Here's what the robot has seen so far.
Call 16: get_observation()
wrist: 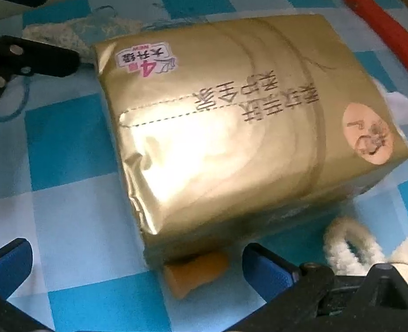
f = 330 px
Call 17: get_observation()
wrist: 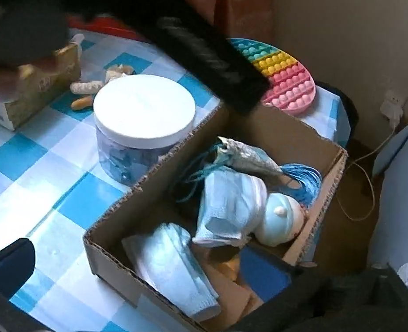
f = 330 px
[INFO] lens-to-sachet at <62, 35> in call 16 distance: 175 mm
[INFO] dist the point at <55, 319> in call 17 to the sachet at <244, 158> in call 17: 216 mm
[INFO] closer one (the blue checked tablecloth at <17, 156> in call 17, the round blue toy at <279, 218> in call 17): The round blue toy
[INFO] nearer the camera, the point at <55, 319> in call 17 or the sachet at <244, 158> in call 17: The point at <55, 319> in call 17
